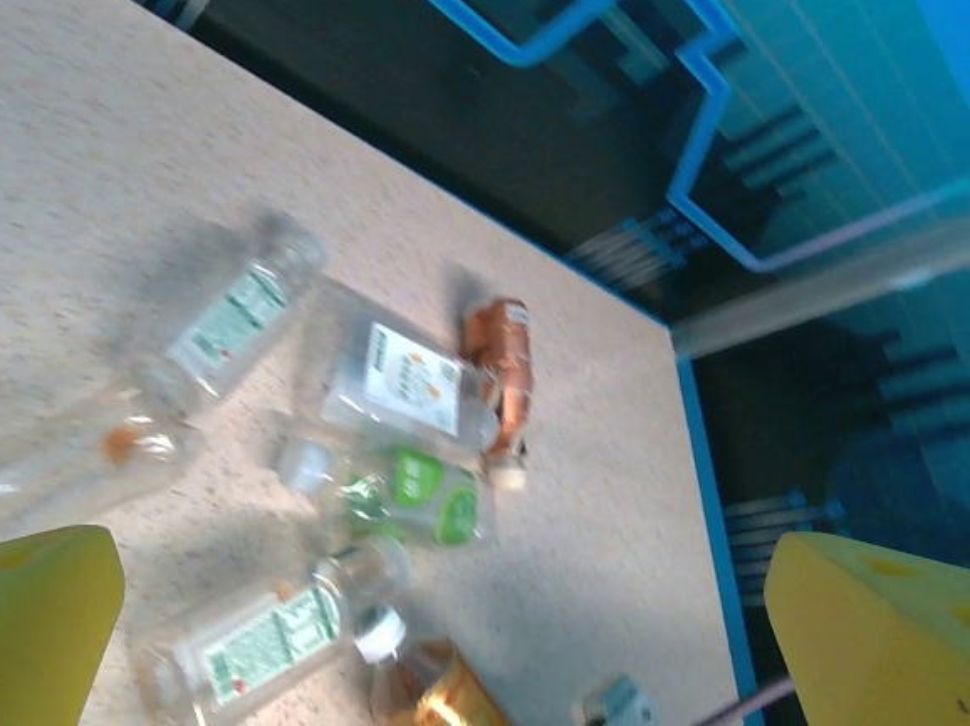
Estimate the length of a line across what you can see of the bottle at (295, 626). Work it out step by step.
Real span ≈ 16.3 cm
Edges: (143, 699), (408, 572)
Span in the image = sqrt((408 - 143)^2 + (699 - 572)^2) = 294 px
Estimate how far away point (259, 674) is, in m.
0.318
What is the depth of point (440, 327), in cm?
59.6
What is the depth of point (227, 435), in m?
0.417
